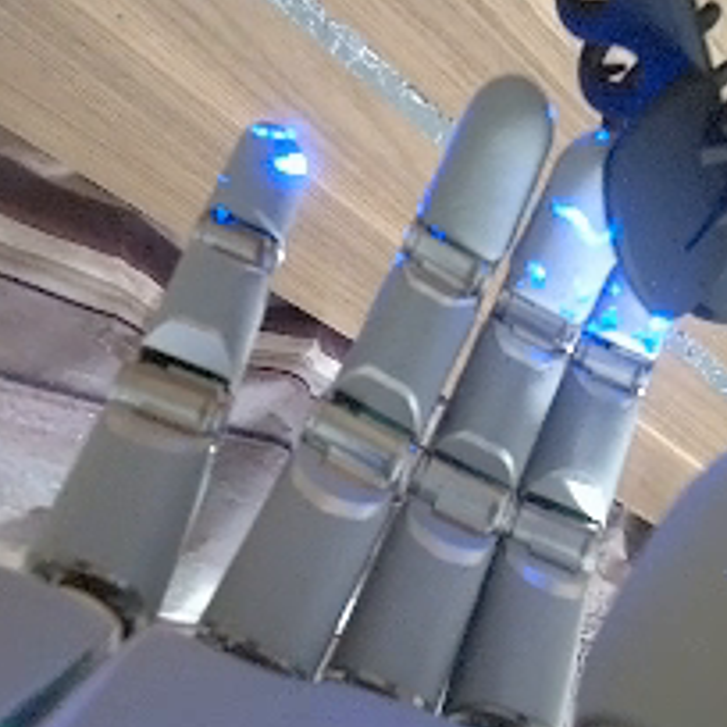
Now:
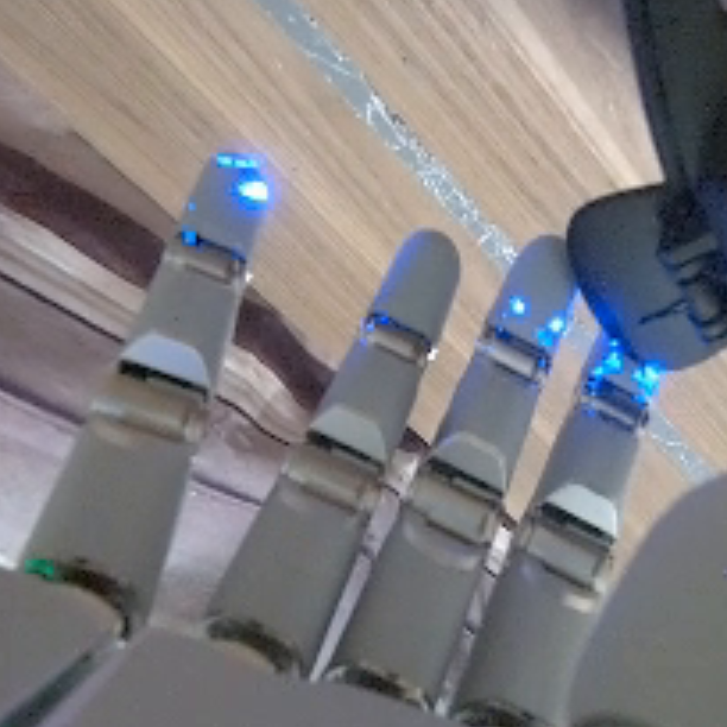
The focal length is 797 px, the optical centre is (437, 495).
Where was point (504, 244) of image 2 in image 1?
[358, 44]
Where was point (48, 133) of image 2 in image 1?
out of view
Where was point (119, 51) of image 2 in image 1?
out of view
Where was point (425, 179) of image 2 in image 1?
out of view
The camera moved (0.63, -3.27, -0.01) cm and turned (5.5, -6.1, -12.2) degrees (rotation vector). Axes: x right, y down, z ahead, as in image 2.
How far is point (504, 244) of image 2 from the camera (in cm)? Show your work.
Same point in image 1: (358, 44)
Lens distortion: small, but non-square pixels can throw off triangulation
Depth ≈ 28.8 cm
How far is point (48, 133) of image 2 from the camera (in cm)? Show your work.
Same point in image 1: out of view, so can't triangulate
Depth ≈ 43.3 cm
